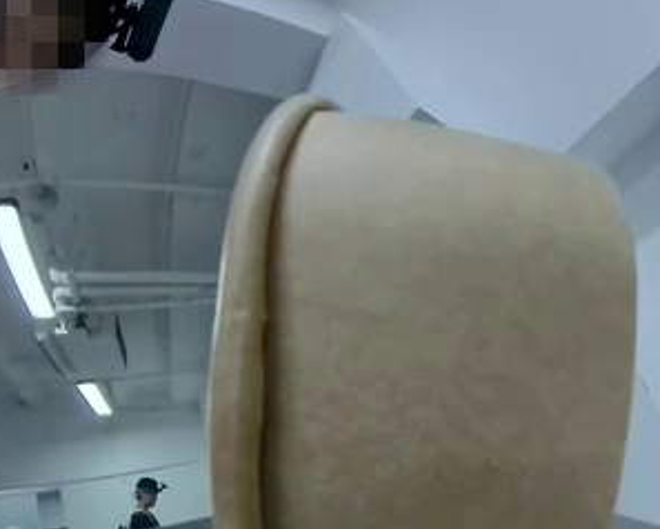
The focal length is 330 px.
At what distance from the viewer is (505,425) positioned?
4.8 centimetres

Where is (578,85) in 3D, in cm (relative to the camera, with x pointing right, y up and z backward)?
(37.4, 30.9, -42.2)

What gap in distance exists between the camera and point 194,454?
4.80 m

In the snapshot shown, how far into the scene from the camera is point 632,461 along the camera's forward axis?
0.28m

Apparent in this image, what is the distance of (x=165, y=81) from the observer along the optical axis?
176.1cm

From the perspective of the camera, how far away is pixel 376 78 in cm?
62.2

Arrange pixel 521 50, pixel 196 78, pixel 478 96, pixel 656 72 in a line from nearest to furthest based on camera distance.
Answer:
pixel 656 72 < pixel 521 50 < pixel 478 96 < pixel 196 78

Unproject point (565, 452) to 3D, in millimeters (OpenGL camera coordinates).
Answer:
(42, -34, -44)

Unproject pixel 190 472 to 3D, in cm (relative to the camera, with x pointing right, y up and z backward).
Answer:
(-234.3, -309.9, -461.6)

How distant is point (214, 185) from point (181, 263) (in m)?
0.85

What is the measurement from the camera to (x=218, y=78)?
0.89 metres

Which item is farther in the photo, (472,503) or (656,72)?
(656,72)

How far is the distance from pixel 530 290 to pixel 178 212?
2.70m

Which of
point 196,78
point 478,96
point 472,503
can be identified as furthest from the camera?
point 196,78

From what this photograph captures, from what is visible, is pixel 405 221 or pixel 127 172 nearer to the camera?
pixel 405 221

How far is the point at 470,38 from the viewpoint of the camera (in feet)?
2.10

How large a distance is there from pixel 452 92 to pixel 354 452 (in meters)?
0.78

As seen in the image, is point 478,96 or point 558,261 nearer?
point 558,261

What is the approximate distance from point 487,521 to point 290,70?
1061mm

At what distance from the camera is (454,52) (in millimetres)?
679

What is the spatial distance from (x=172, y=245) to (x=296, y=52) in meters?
2.19

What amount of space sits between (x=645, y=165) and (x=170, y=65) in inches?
42.45

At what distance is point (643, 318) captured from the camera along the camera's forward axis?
0.39 m
